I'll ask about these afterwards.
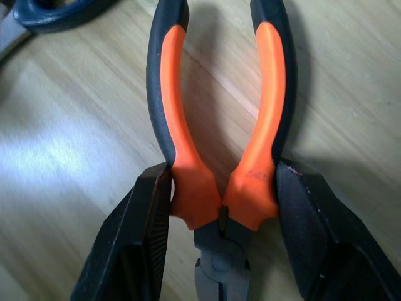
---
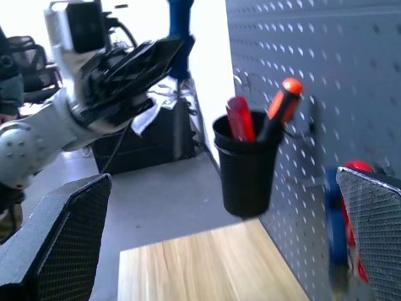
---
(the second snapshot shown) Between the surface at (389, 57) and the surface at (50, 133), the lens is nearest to the surface at (389, 57).
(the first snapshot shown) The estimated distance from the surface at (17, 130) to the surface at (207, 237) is 109 millimetres.
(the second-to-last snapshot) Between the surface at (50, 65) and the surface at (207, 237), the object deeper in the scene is the surface at (50, 65).
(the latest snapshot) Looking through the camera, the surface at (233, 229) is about 691 millimetres away.
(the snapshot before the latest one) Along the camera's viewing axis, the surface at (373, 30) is 105 millimetres out.
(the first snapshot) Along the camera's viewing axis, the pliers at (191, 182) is 91 millimetres out.
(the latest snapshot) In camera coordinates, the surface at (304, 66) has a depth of 356 millimetres.
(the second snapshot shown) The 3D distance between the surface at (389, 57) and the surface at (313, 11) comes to 106 millimetres.
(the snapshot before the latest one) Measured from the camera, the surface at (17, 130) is 125 millimetres away.
